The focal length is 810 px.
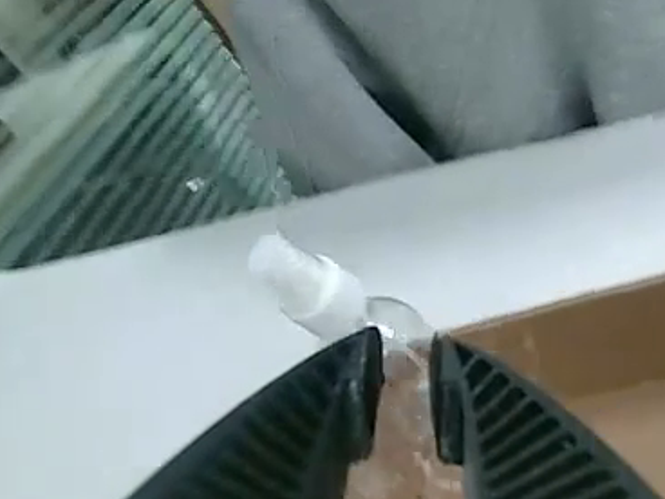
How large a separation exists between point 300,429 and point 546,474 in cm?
3.3

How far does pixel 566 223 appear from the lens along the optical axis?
1.315 ft

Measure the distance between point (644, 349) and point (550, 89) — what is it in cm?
18.1

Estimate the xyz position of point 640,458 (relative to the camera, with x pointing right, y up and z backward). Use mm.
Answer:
(111, -76, -286)

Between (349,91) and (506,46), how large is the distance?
0.103m

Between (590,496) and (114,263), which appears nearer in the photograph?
(590,496)

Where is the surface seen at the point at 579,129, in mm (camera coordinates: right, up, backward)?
(140, 68, -449)

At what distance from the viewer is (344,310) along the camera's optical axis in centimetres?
24.5

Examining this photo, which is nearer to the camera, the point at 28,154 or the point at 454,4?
the point at 454,4

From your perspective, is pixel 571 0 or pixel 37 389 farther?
pixel 37 389

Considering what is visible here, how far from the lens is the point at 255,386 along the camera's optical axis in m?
0.437

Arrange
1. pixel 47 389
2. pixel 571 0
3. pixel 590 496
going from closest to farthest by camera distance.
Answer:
1. pixel 590 496
2. pixel 571 0
3. pixel 47 389

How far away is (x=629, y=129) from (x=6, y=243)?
0.644 meters

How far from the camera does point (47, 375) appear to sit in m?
0.559

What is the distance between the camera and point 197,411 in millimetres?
447

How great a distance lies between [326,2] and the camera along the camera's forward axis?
434mm

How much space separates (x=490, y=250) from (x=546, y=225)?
0.032 metres

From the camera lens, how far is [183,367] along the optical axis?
485 millimetres

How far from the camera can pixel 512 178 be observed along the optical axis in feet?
1.488

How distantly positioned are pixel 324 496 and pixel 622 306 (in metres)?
0.205

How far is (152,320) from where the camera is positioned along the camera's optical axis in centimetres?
54.2

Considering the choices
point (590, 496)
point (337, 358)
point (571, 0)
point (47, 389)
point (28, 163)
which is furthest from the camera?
point (28, 163)

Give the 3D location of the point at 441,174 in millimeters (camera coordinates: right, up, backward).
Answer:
(66, 46, -493)
